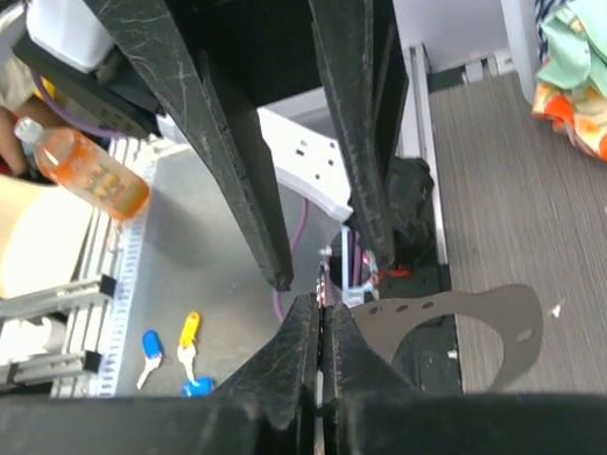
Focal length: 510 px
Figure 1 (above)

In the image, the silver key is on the left.
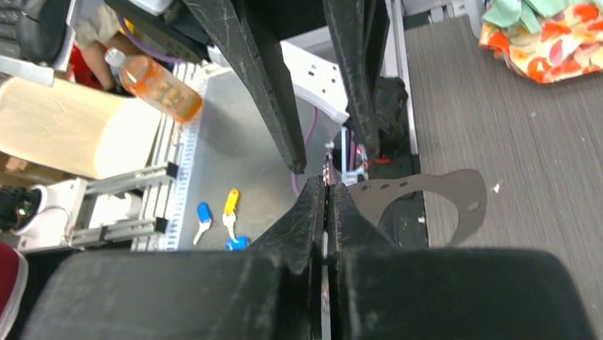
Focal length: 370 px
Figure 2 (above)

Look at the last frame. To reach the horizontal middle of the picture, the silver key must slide right.
